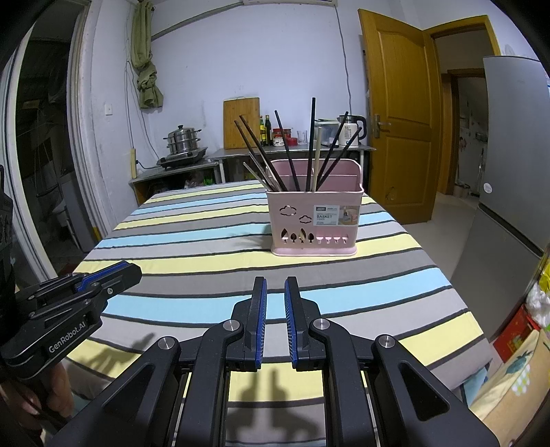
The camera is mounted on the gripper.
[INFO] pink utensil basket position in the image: [315, 220]
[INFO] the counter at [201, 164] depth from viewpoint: 1284mm
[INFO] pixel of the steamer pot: [182, 139]
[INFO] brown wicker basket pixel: brown wicker basket not found
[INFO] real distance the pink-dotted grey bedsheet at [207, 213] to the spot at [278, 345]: not in this picture
